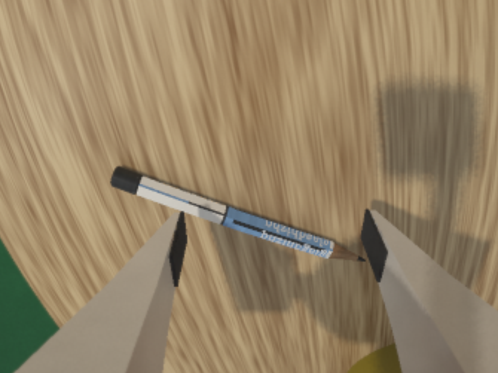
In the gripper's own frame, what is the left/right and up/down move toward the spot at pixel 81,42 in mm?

left 82, up 74

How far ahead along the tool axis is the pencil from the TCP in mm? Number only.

17

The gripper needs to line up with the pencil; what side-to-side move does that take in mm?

left 21

